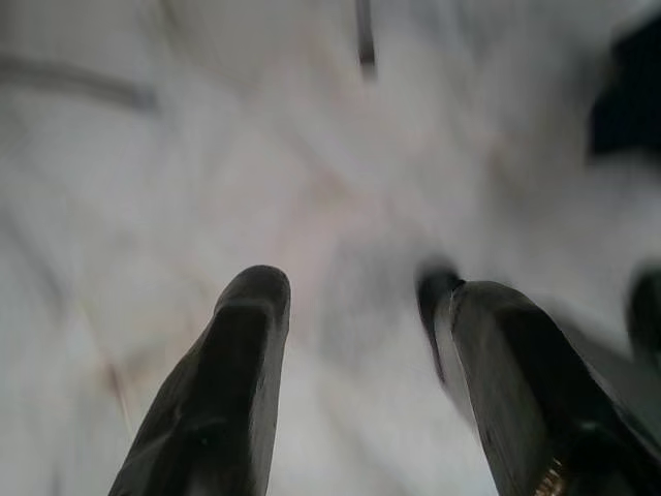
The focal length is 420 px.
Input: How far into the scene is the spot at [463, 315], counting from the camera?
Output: 9.5 centimetres
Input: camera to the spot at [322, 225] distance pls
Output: 63.2 centimetres
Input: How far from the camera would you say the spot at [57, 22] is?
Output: 87.2 centimetres
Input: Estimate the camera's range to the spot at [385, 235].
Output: 62.5 centimetres
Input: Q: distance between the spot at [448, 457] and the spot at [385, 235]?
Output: 34.2 centimetres
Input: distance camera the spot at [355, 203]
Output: 62.7 centimetres
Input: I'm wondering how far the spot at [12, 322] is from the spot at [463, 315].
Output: 94.6 centimetres
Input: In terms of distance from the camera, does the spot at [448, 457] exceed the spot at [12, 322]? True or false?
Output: False
